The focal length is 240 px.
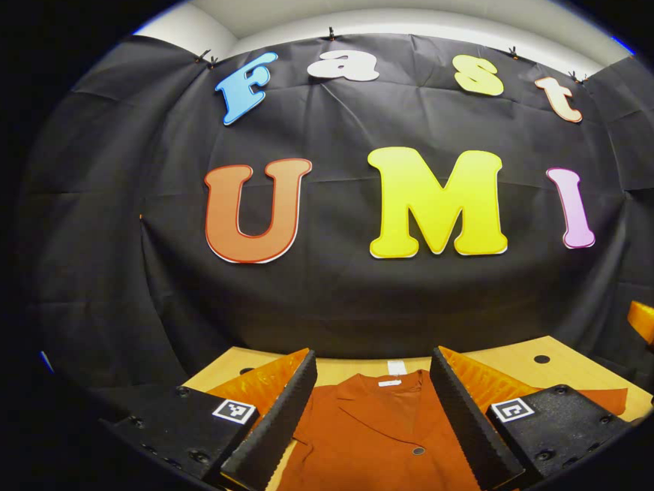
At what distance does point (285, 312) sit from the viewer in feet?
1.94

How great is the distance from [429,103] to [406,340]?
0.74 m

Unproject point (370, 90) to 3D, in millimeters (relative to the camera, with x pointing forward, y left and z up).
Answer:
(541, -94, 500)

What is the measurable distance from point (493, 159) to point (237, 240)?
706mm

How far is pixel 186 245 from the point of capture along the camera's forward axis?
0.62m

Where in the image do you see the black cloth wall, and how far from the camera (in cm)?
[379,300], 54.1 cm

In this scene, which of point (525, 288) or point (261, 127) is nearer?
point (525, 288)

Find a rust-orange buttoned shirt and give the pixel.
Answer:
[379, 443]

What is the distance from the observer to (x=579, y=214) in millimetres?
405

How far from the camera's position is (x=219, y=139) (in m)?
0.62

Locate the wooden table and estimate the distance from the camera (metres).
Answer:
(514,360), 0.415 metres

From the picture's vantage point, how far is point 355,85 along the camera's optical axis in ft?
1.80

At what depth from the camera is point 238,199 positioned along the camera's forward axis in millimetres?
601

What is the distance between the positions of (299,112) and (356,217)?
382 millimetres

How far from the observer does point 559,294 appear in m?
0.45

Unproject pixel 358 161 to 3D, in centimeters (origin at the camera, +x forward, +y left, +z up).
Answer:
(54.7, -6.7, 23.3)

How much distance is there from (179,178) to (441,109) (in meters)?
0.80

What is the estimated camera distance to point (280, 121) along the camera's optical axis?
0.59m
